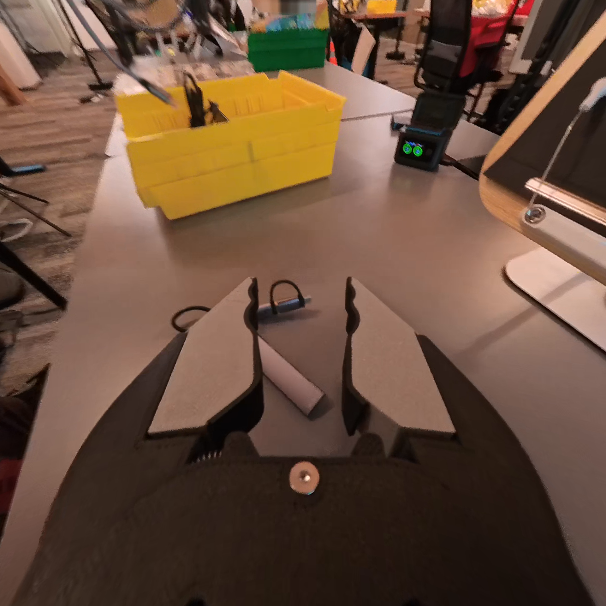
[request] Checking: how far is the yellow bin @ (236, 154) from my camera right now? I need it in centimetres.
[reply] Approx. 32.7 cm
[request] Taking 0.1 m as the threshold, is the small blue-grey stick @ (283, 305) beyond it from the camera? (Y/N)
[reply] Y
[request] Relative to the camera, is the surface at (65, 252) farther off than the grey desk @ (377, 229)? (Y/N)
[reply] Y
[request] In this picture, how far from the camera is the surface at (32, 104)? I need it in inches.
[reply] Approx. 138.9 in
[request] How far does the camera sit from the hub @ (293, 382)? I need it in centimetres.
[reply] Approx. 19.7 cm
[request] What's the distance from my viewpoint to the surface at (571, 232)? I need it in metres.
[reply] Approx. 0.172 m
